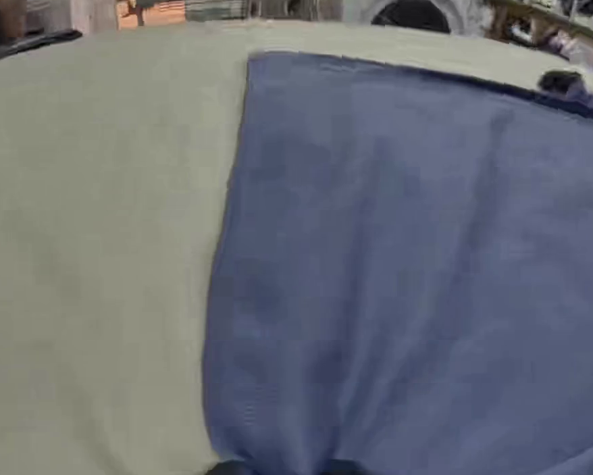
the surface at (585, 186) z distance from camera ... 25.6 cm
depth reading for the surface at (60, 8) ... 437.4 cm
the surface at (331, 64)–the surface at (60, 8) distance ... 617.8 cm
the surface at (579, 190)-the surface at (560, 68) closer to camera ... the surface at (579, 190)
